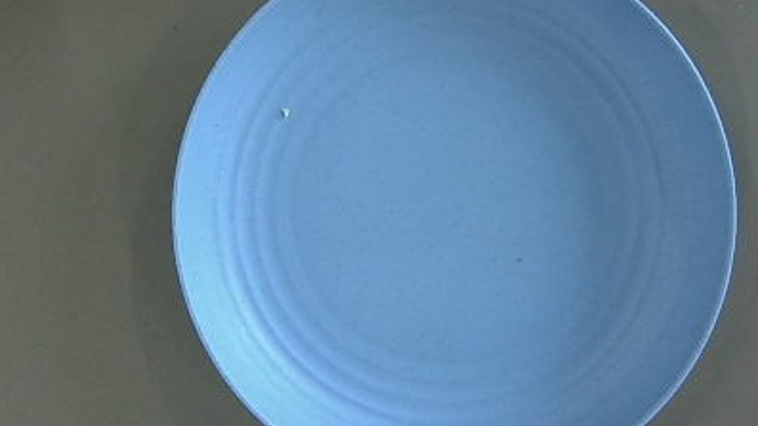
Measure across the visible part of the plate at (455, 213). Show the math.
True span ≈ 22.9 cm
Edges: (172, 214), (737, 214)
Span in pixels = 737 - 172 = 565 px
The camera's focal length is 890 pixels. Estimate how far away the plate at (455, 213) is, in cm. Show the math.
Distance from the camera = focal length · true span / span in pixels = 890 · 22.9 / 565 = 36.1 cm
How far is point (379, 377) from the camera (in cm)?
36.9
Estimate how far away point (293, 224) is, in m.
0.375
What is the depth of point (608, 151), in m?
0.375
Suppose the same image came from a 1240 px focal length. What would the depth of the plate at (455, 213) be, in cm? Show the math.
Distance from the camera = focal length · true span / span in pixels = 1240 · 22.9 / 565 = 50.3 cm
